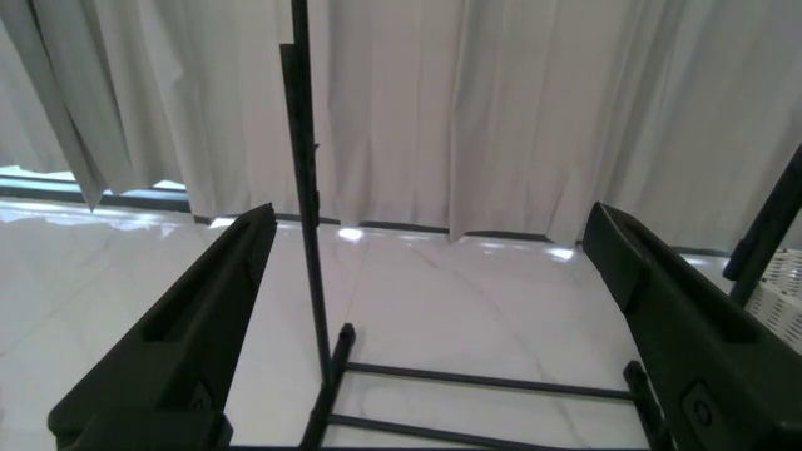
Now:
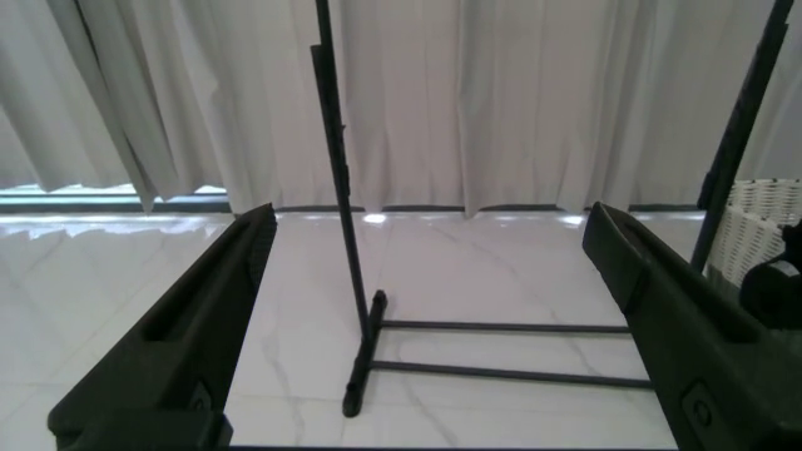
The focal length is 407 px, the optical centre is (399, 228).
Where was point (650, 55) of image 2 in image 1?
[665, 88]
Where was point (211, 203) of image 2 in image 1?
[169, 200]
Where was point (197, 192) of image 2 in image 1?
[155, 187]
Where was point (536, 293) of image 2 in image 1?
[521, 339]
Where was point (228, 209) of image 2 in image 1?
[187, 209]
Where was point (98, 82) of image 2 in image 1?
[35, 53]
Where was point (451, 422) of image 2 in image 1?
out of view
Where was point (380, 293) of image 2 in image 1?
[348, 328]
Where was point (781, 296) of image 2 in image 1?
out of view
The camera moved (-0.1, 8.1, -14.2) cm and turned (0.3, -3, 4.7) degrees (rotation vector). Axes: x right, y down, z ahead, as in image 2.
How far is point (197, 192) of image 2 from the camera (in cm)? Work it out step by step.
Match in image 1: (155, 187)
Lens distortion: small
With the camera's turn undone = (155, 187) rotated by (-0.3, 3, -4.7) degrees = (181, 209)
Disparity in y = 209 − 192 = 17 px
Pixels from centre = 209 − 228 = -19 px
Depth = (focal length × move down − pixels from centre × move ahead) ÷ disparity = (407 × 8.1 − (-19) × (-14.2)) ÷ 17 = (3296.7 − 269.8) ÷ 17 = 3026.9 ÷ 17 = 178.1 cm
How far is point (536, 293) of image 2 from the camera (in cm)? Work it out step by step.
Match in image 1: (521, 339)
Lens distortion: small
With the camera's turn undone = (521, 339) rotated by (-0.3, 3, -4.7) degrees = (554, 332)
Disparity in y = 332 − 293 = 39 px
Pixels from centre = 332 − 228 = 104 px
Depth = (focal length × move down − pixels from centre × move ahead) ÷ disparity = (407 × 8.1 − 104 × (-14.2)) ÷ 39 = (3296.7 − (-1476.8)) ÷ 39 = 4773.5 ÷ 39 = 122.4 cm
